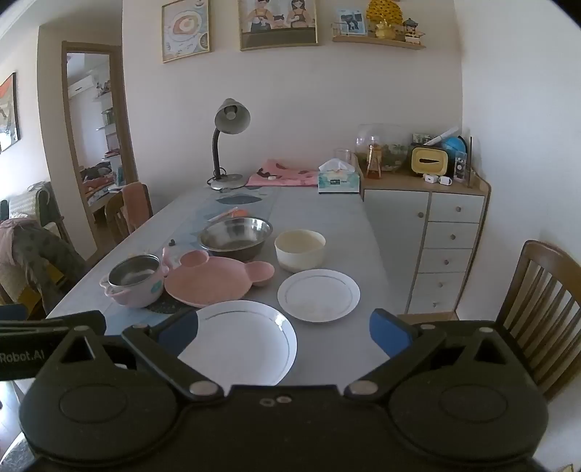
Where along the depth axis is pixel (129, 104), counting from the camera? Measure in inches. approximately 49.7 inches
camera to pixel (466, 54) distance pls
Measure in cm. approximately 86.6 centimetres
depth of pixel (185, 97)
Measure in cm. approximately 123.3 centimetres
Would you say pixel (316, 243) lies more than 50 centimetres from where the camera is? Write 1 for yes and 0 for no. 1
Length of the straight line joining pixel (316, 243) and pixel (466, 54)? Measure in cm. approximately 130.6 centimetres
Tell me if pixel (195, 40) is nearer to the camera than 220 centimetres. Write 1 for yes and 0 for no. 1
